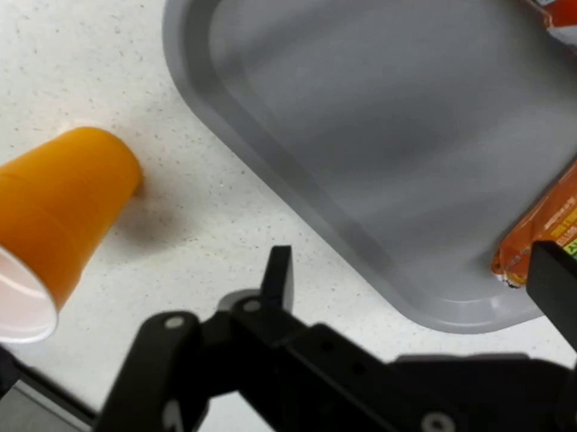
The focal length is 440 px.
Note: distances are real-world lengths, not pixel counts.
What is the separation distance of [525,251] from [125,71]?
26.4 centimetres

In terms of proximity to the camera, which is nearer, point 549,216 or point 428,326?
point 549,216

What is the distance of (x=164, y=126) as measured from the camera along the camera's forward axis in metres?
0.291

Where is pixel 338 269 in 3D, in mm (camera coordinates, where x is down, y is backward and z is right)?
(41, -335, 38)

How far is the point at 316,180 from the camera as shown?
11.26 inches

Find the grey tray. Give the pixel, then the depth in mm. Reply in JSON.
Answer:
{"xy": [361, 125], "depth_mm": 255}

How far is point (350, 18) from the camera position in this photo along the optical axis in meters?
0.220

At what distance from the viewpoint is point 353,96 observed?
0.804 feet

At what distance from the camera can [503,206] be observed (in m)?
0.264

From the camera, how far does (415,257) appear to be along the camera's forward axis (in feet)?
1.006

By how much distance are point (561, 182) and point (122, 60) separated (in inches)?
10.42

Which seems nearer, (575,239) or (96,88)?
(575,239)

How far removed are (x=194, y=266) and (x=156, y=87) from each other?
154 mm

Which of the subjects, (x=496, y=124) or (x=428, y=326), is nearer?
(x=496, y=124)

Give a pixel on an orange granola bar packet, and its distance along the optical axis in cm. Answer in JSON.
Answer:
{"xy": [571, 213], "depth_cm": 22.8}

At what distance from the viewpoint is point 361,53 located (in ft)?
0.753

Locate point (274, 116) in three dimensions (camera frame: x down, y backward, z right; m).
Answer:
(-0.060, -0.265, -0.008)

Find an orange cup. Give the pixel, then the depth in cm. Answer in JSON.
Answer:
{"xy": [54, 186], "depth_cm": 25.0}

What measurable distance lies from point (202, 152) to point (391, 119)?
127 mm

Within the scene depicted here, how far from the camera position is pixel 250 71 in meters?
0.251
